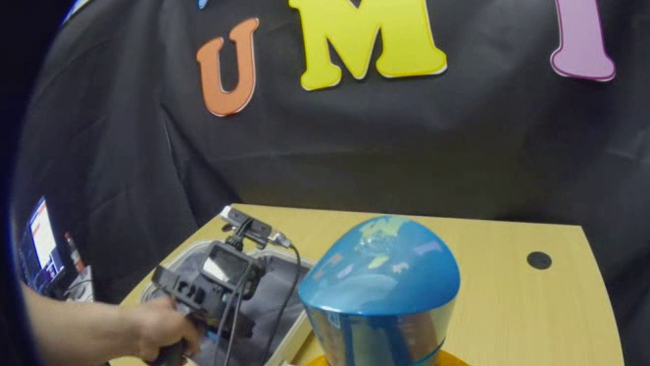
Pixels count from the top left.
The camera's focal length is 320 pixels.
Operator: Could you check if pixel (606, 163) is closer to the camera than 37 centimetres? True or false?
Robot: false
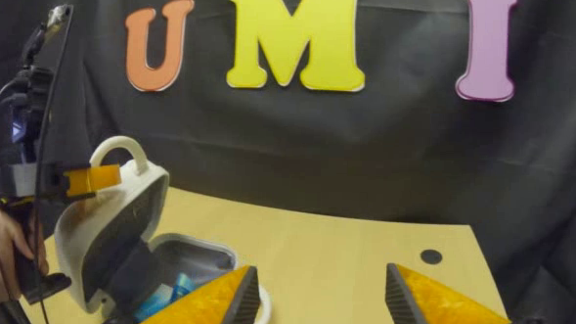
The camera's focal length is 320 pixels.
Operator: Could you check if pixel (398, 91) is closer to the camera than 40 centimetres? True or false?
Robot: false
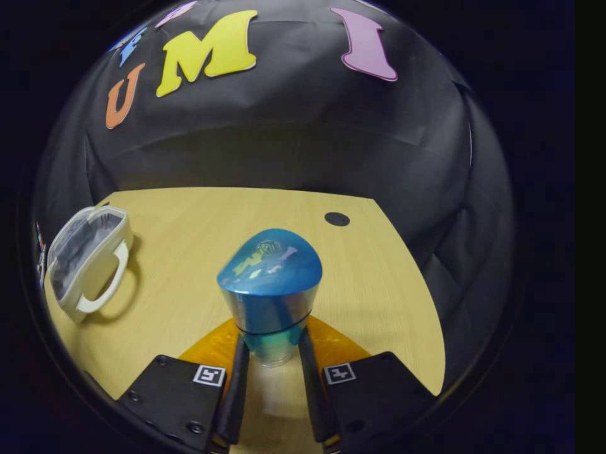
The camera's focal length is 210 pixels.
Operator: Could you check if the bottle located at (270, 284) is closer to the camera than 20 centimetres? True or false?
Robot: true
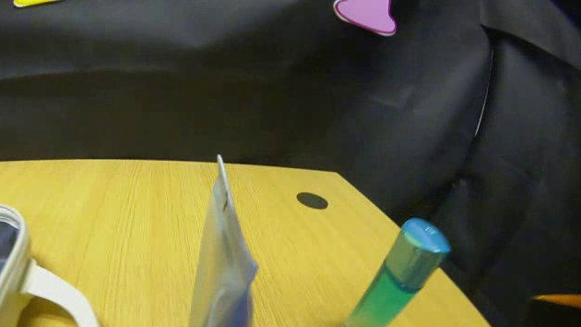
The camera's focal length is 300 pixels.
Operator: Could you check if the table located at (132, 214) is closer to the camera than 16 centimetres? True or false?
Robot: false
